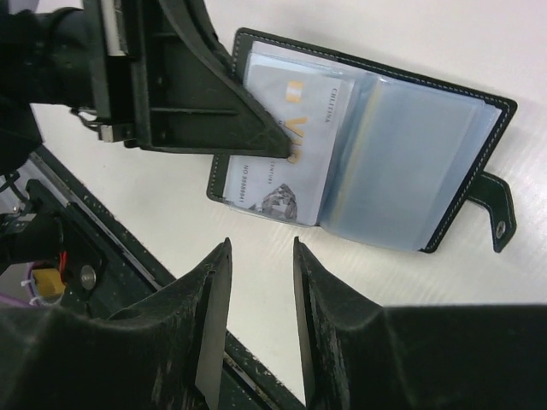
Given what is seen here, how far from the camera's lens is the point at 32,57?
196 mm

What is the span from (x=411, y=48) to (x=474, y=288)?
171 millimetres

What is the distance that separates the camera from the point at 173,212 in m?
0.35

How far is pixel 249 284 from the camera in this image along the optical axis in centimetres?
30.2

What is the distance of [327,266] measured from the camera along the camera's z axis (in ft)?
0.88

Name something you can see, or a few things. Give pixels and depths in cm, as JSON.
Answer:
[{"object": "open wallet", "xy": [410, 162], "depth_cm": 18.2}, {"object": "pale card", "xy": [318, 128], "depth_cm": 18.3}]

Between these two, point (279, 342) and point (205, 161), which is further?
point (205, 161)

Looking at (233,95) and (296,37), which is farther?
(296,37)

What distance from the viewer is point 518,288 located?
0.21m

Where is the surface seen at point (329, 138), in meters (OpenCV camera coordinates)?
(0.029, -0.037, 0.183)

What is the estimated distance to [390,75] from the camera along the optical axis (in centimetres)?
17.1

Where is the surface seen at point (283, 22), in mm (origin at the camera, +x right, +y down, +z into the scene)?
(6, -159, 287)

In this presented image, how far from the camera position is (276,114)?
186 mm

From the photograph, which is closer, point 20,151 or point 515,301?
point 515,301

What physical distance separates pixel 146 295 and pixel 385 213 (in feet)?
0.94

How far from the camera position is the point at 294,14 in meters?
0.28

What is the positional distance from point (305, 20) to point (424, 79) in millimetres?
148

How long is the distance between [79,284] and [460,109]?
445 mm
